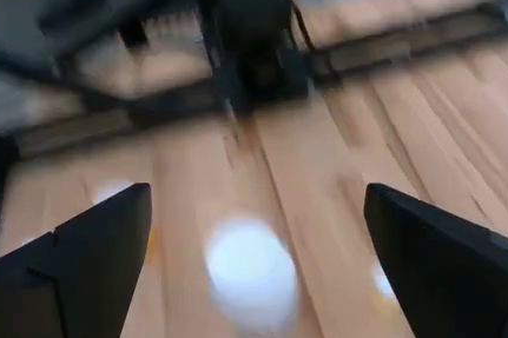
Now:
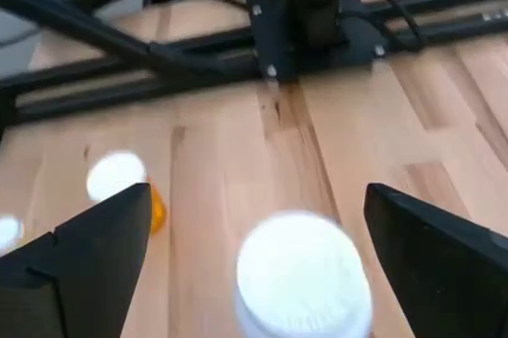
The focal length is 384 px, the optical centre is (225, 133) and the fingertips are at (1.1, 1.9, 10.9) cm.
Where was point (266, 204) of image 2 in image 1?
[232, 216]
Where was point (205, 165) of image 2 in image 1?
[183, 188]
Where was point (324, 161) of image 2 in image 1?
[274, 180]
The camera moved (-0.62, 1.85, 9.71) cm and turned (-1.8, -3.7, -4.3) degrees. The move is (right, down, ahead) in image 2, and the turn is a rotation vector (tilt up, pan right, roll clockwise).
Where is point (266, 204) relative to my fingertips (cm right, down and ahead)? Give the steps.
Match in image 1: (232, 216)
Lens distortion: small
With the camera's turn undone = (232, 216) rotated by (1.8, 3.7, 4.3) degrees = (251, 205)
Disparity in x = 251 - 266 = -15 px
Pixels from centre = 251 - 225 = 26 px
Depth = (focal length * move right - pixels from centre * move ahead) / disparity = (384 * (-0.62) - 26 * 9.71) / (-15) = (-238.08 - 252.46) / (-15) = -490.54 / (-15) = 32.7 cm
Right of the camera = (x - centre x) * depth / focal length = (266 - 225) * 32.7 / 384 = 3.5 cm
Down from the camera = (y - centre y) * depth / focal length = (204 - 133) * 32.7 / 384 = 6.0 cm
Offset = (right, down, depth) - fingertips = (3.5, 6.0, 32.7) - (1.1, 1.9, 10.9) = (2.4, 4.1, 21.8) cm
Between the fingers? no
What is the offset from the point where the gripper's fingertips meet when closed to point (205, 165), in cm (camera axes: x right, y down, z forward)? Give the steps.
Match in image 1: (183, 188)
Lens distortion: small
With the camera's turn undone = (183, 188) rotated by (1.8, 3.7, 4.3) degrees = (205, 173)
Disparity in y = 173 - 165 = 8 px, too small to triangulate
Depth by eye ~ 35.4 cm
Right of the camera = (x - centre x) * depth / focal length = (205 - 225) * 35.4 / 384 = -1.8 cm
Down from the camera = (y - centre y) * depth / focal length = (165 - 133) * 35.4 / 384 = 2.9 cm
Offset = (right, down, depth) - fingertips = (-1.8, 2.9, 35.4) - (1.1, 1.9, 10.9) = (-2.9, 1.0, 24.5) cm
Between the fingers? no
